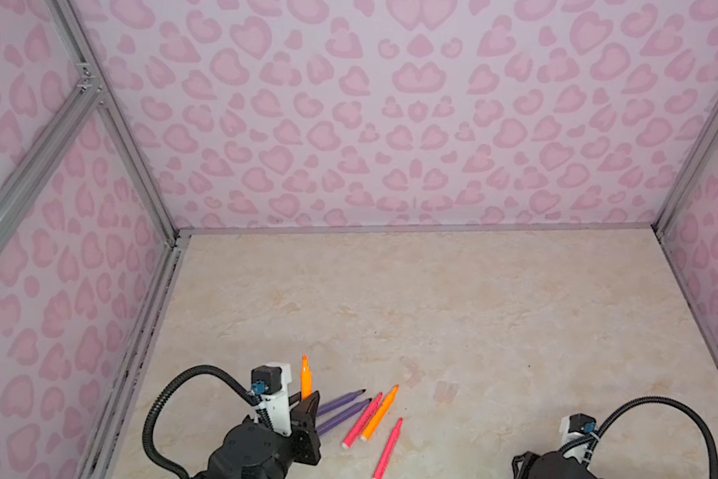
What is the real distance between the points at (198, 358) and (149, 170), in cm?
42.9
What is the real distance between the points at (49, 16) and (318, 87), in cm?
45.0
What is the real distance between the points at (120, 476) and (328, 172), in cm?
70.5
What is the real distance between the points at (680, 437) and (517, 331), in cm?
33.6
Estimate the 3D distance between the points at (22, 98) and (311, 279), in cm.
59.6
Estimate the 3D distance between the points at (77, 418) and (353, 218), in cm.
69.1
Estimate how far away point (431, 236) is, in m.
1.220
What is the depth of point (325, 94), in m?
1.005
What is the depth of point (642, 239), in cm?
122.3
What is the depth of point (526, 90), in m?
0.999
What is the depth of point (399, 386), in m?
0.967
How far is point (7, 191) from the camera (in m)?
0.737
